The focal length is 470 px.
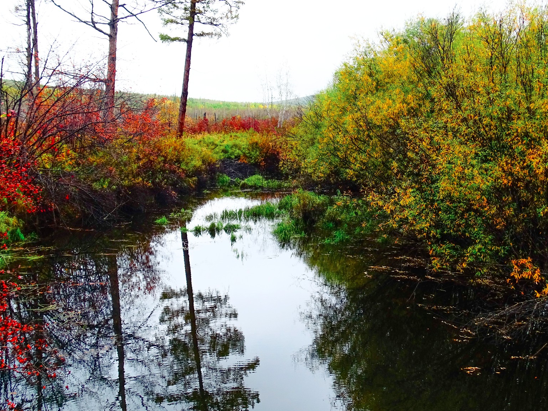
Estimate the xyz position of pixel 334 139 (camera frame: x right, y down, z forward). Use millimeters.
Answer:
(1926, -2088, 14796)

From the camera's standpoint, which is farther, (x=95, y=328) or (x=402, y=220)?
(x=402, y=220)

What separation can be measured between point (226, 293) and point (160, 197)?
9.77 metres

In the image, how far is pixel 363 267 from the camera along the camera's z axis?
999 centimetres

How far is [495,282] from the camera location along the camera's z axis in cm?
753

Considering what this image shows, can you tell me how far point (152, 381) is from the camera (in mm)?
5493

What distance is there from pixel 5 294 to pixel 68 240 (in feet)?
25.3

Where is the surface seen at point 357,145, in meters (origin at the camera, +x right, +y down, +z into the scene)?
(2.26, -1.64, 12.70)

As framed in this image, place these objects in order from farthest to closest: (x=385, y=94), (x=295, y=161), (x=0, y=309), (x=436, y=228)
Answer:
(x=295, y=161) > (x=385, y=94) > (x=436, y=228) > (x=0, y=309)

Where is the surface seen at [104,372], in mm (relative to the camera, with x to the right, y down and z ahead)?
(-2023, 1991, 5660)

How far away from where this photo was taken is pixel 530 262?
6318 millimetres

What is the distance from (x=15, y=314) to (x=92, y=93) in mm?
6504

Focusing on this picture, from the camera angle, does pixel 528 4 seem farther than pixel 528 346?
Yes

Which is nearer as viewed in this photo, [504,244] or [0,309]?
[0,309]

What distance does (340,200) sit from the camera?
1332 centimetres

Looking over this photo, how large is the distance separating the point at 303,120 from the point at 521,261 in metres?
16.1

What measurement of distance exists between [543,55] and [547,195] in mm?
2456

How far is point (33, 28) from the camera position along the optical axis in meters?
15.2

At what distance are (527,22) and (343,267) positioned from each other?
5.72m

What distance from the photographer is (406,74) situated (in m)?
11.7

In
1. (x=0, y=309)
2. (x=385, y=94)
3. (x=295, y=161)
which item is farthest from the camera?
(x=295, y=161)

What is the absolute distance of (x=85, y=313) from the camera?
24.3ft

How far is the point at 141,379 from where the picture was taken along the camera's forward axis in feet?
18.1
